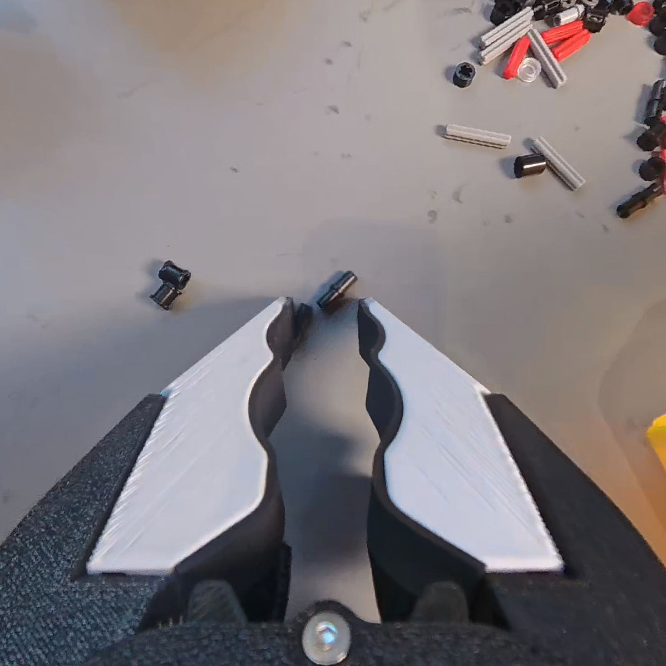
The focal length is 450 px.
Which is closest to the camera between the short black plastic pin @ column 335, row 291 and the surface at column 198, row 472?
A) the surface at column 198, row 472 B) the short black plastic pin @ column 335, row 291
A
Is the tabletop @ column 87, row 160 nearer to the camera than the surface at column 529, row 566, or the other way round?
A) the surface at column 529, row 566 B) the tabletop @ column 87, row 160
A
Does the surface at column 363, row 243 appear deeper in the image than the surface at column 52, row 518?
A) No B) Yes
B
How much distance separates the camera from the surface at column 125, row 35?
A) 10.5 inches B) 16.1 inches C) 6.8 inches D) 4.4 inches
C
How far away from the viewer does the surface at column 571, row 605 sit?
A) 0.3 inches B) 1.2 inches C) 2.3 inches D) 0.6 inches
C
